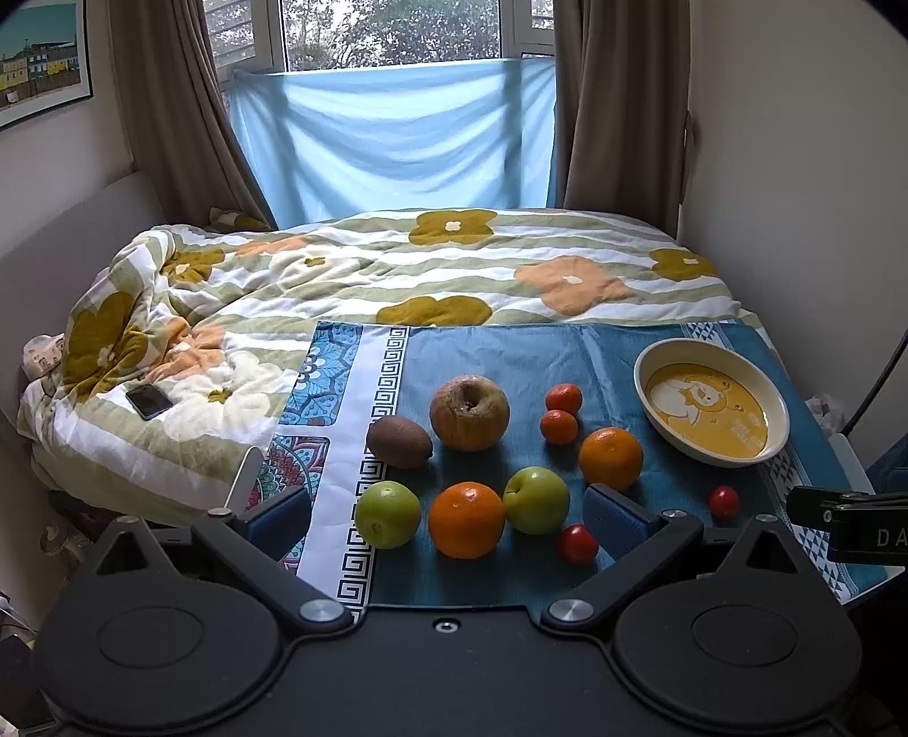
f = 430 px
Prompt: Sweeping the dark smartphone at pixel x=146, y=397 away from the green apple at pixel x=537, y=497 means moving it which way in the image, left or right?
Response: Left.

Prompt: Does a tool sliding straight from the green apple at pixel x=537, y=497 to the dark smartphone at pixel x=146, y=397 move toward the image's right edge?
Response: No.

